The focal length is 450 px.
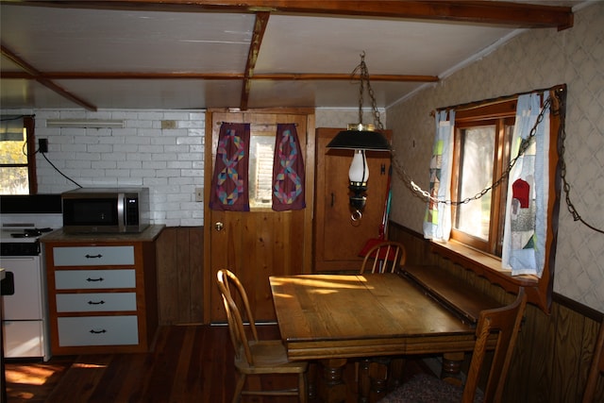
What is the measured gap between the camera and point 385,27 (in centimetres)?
206

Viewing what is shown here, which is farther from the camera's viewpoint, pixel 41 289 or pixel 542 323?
pixel 41 289

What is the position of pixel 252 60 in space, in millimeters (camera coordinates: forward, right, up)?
(2430, -267, 757)

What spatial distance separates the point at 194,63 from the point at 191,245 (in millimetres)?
2062

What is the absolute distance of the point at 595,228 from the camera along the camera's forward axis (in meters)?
1.76

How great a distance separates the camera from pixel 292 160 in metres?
4.16

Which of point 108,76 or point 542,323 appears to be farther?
point 108,76

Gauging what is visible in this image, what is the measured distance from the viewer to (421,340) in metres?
2.02

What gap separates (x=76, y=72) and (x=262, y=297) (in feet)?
8.23

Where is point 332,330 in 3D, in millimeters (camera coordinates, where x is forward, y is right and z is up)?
(2047, 139, -587)

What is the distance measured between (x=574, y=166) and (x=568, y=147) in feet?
0.29

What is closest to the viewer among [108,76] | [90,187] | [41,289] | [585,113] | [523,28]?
[585,113]

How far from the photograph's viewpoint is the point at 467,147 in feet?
9.68

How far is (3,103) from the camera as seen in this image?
12.2 ft

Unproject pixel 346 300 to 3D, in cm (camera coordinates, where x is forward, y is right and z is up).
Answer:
(248, 25, -54)

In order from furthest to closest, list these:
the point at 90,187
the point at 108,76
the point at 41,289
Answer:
the point at 90,187 → the point at 41,289 → the point at 108,76

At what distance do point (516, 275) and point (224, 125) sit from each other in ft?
9.18

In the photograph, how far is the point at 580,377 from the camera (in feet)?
6.07

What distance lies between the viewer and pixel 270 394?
8.51 ft

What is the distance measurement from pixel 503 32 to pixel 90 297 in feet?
10.9

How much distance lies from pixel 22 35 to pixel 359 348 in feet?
6.74

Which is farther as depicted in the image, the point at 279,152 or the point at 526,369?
the point at 279,152

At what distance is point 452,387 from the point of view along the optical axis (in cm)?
212
